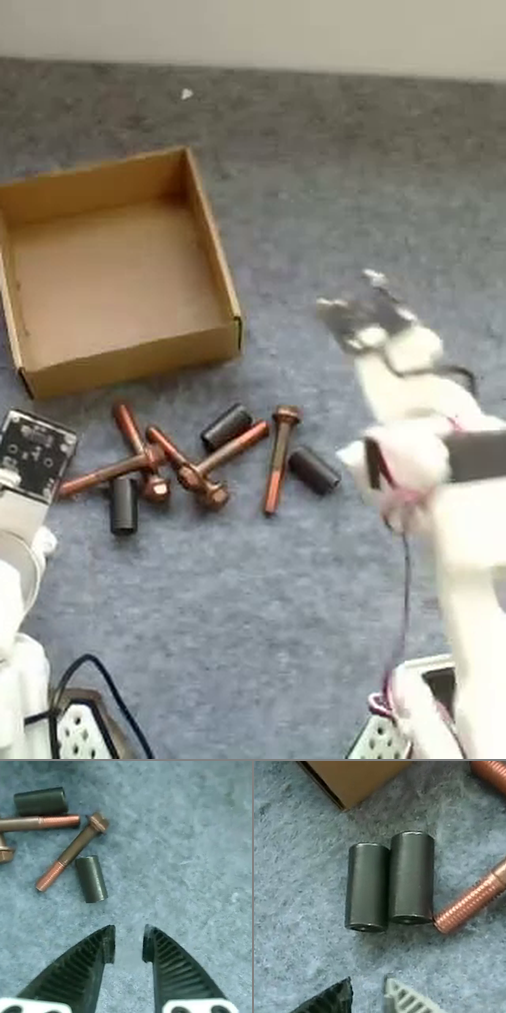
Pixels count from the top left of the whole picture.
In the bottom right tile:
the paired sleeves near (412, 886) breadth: 3.5 cm
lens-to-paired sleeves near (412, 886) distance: 14.1 cm
